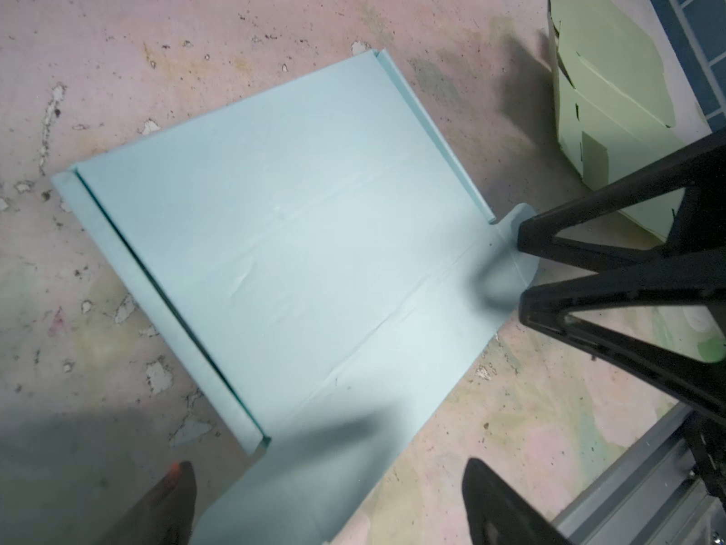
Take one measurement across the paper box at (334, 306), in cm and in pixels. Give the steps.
Physical size ≈ 14.5 cm
Edges: (253, 95), (394, 460)
Size in pixels = √((394 - 253)² + (460 - 95)²) = 391 px
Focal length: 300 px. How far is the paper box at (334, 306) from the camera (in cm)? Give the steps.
Distance = focal length × physical size / size in pixels = 300 × 14.5 / 391 = 11.1 cm
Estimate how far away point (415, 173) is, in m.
0.15
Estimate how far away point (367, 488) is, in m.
0.11
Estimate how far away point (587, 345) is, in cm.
12.1
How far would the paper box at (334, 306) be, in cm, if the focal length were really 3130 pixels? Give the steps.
Distance = focal length × physical size / size in pixels = 3130 × 14.5 / 391 = 116.1 cm
